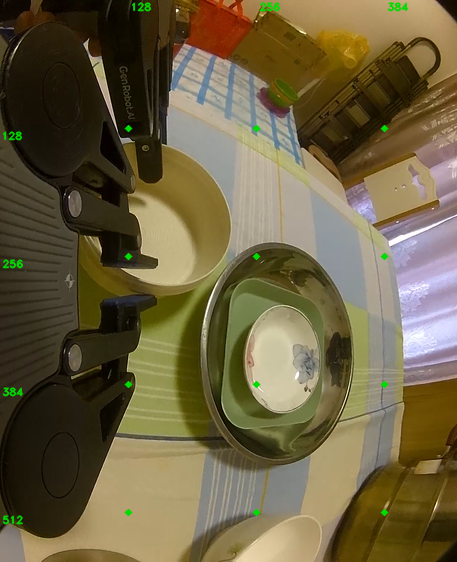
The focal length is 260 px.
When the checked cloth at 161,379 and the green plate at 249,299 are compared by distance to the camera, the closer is the checked cloth.
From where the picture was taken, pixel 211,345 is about 19.7 centimetres away.
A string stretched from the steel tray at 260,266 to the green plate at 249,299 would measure 3.3 centimetres.
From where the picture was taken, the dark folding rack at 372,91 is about 133.0 centimetres away.
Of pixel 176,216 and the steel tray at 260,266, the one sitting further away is the steel tray at 260,266.
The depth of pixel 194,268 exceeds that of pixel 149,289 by 4.3 centimetres.
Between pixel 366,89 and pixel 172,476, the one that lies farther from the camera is pixel 366,89.
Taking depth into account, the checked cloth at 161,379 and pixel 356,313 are 32.5 centimetres apart.
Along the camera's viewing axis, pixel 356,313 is 37.4 centimetres out.
